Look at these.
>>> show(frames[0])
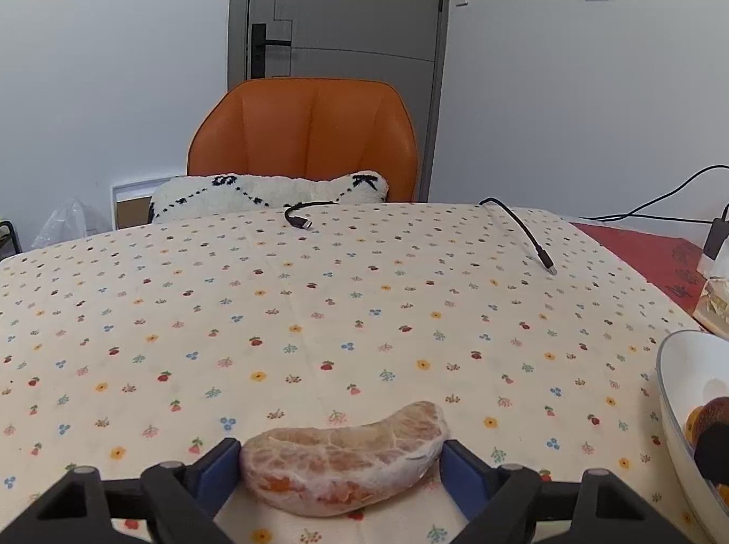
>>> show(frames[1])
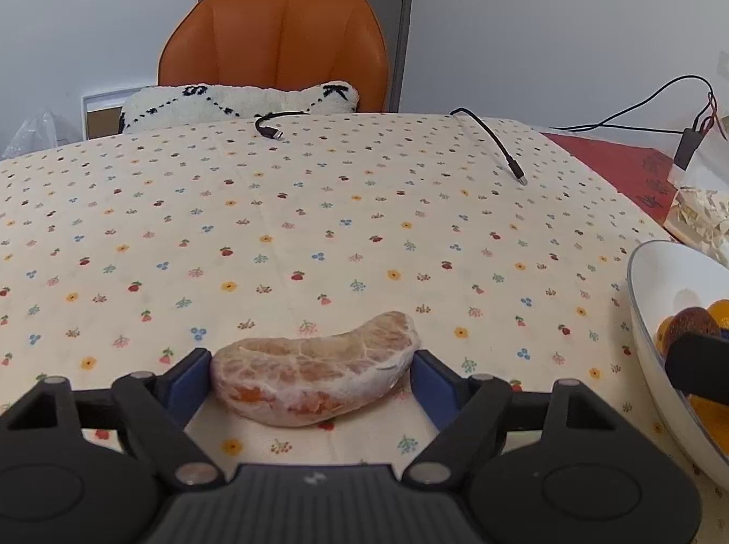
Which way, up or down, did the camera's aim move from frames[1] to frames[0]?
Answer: Up
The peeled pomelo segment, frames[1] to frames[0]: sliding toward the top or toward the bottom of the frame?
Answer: Toward the bottom
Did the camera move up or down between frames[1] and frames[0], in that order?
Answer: Up
